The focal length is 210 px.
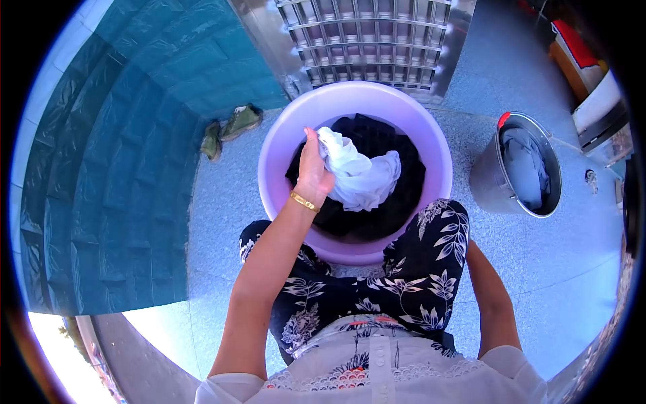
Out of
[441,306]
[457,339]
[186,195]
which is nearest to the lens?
[441,306]

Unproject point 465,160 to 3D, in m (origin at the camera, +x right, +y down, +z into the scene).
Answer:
(0.555, -0.180, 0.661)

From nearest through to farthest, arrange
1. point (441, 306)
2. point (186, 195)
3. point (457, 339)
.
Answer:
point (441, 306)
point (457, 339)
point (186, 195)

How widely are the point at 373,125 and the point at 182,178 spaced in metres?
0.853

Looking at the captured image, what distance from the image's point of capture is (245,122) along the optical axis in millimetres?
816

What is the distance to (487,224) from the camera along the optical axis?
602mm

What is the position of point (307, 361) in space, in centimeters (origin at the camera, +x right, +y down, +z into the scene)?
(-2.3, 21.2, 22.1)

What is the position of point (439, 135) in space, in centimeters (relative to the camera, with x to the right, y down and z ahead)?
(32.7, -20.0, 50.1)

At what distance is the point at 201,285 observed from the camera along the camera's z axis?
77.6cm

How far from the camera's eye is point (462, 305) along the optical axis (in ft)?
1.874

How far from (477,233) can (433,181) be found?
0.307 metres

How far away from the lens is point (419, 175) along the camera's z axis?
62.4cm

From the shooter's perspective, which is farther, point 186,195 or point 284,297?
point 186,195

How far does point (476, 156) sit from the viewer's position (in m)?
0.641

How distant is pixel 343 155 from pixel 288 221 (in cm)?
13.9

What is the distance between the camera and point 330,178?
0.351m

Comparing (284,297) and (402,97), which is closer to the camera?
(284,297)

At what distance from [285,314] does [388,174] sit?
18.33 inches

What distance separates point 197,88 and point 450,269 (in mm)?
1013

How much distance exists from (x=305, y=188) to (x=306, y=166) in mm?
36

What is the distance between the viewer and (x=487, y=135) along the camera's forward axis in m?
0.642

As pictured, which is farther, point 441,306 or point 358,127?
point 358,127

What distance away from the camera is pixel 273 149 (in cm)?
61.0
